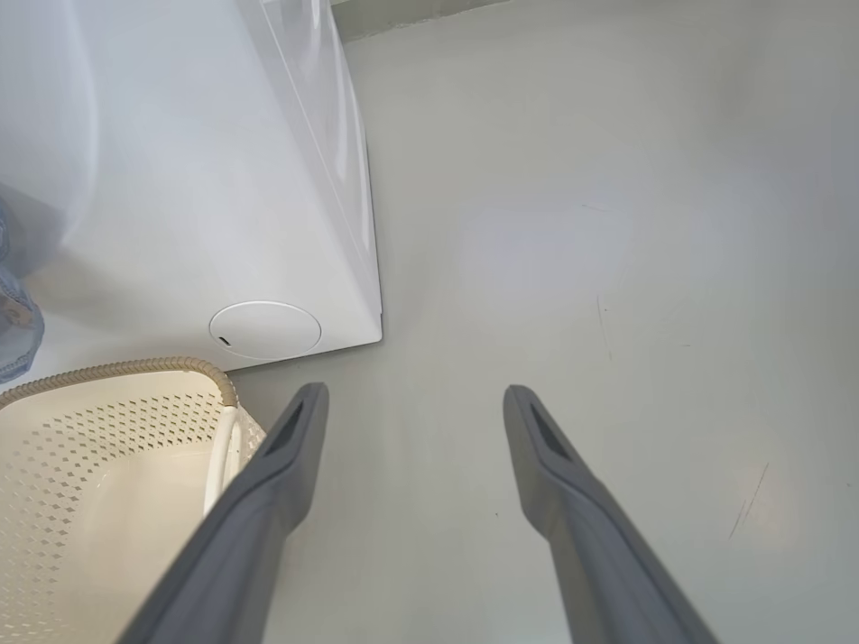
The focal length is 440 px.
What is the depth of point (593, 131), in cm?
59.7
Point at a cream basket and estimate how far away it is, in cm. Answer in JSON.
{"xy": [68, 468], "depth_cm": 44.3}
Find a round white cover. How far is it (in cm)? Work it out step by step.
Pixel: (264, 329)
Edges: (209, 331), (321, 331)
Size in the image = 321 - 209 = 112 px
True size ~ 10.8 cm
Depth = focal length * true size / size in the image = 440 * 10.8 / 112 = 42.4 cm
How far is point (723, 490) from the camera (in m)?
0.35
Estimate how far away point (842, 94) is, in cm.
53.4
